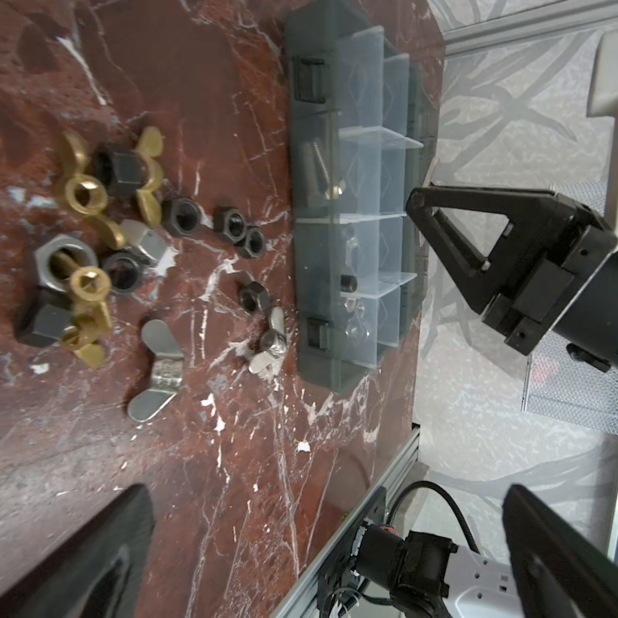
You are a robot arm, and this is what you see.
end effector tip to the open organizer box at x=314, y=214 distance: 9.1 inches
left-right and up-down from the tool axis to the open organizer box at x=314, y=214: left: 0.5 inches, then up: 0.9 inches
